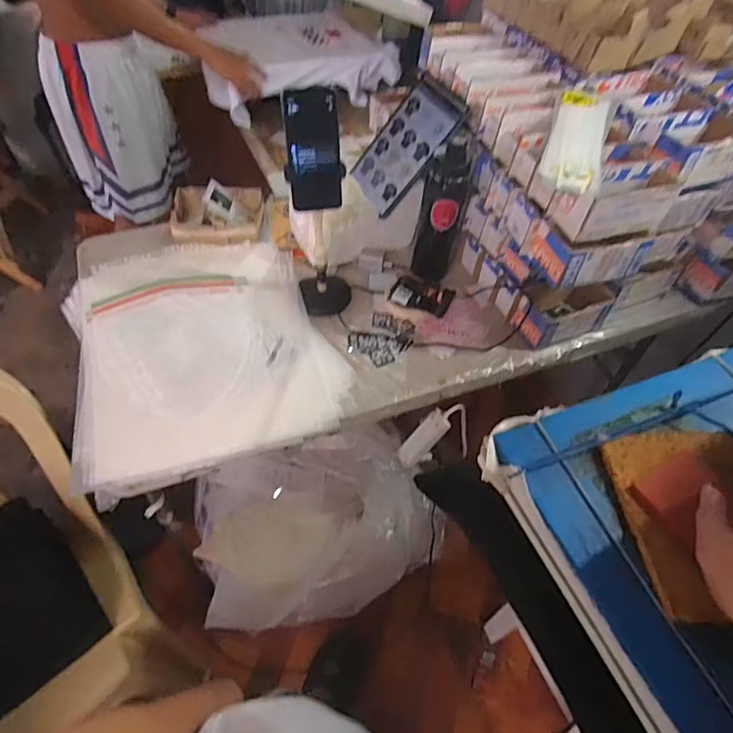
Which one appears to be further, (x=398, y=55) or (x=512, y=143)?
(x=398, y=55)

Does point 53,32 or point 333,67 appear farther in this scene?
point 333,67

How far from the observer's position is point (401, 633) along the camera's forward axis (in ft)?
4.500

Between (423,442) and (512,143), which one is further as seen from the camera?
(423,442)

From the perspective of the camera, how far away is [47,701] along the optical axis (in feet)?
2.727

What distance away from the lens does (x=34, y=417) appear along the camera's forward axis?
97.0 centimetres

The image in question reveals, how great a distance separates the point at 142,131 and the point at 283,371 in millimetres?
1069

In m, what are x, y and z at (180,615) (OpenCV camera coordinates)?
(-0.462, 0.621, 1.268)

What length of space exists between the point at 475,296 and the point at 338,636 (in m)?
0.917

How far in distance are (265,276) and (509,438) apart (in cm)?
68.7

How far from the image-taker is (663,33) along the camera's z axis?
3.117ft

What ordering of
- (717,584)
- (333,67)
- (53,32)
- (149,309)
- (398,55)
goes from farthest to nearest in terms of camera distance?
(398,55)
(333,67)
(53,32)
(149,309)
(717,584)

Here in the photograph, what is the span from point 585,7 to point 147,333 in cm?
98.0

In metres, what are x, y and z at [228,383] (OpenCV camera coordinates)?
(-0.229, 0.027, 0.846)

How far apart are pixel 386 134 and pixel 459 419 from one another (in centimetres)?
59.9

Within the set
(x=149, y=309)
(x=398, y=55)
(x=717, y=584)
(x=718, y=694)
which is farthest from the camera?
(x=398, y=55)

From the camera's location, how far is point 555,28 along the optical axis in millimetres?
984

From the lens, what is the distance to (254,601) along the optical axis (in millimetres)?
866

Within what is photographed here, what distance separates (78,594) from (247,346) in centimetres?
62.4

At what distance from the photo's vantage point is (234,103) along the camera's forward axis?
1.460 m

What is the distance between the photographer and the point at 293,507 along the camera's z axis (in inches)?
44.28

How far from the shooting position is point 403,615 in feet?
4.551

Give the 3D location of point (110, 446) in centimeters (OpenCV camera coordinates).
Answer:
(-38.5, 12.0, 76.5)
